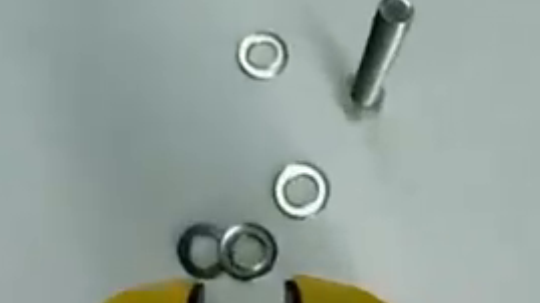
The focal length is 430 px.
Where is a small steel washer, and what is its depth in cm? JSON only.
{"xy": [296, 169], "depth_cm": 14.3}
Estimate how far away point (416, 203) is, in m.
0.13
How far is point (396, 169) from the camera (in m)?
0.14
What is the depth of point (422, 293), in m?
0.12
